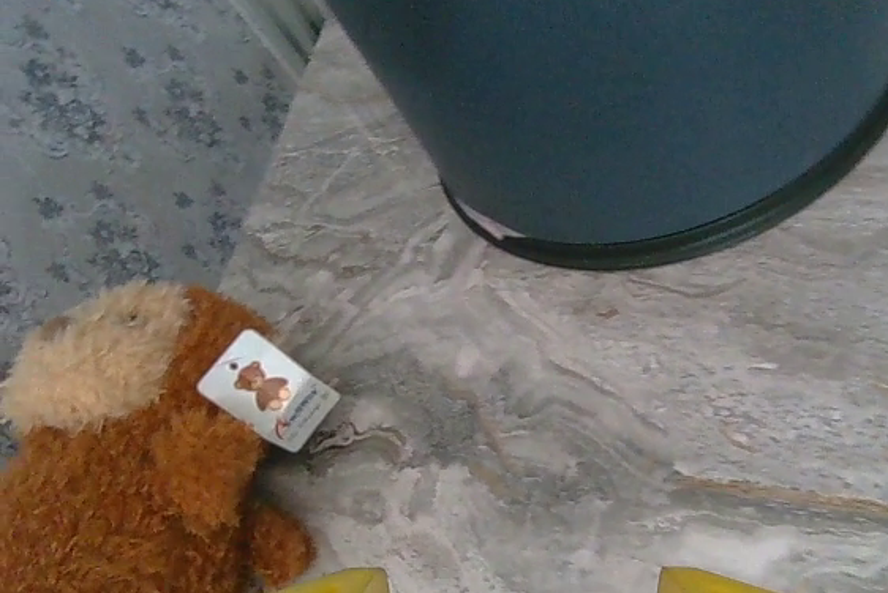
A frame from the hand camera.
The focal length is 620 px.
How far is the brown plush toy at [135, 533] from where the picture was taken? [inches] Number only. 8.6
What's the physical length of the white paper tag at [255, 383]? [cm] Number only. 5.0
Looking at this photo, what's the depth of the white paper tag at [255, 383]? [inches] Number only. 10.0
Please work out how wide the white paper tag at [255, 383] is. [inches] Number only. 1.3
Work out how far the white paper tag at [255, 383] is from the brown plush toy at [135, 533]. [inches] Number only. 2.7
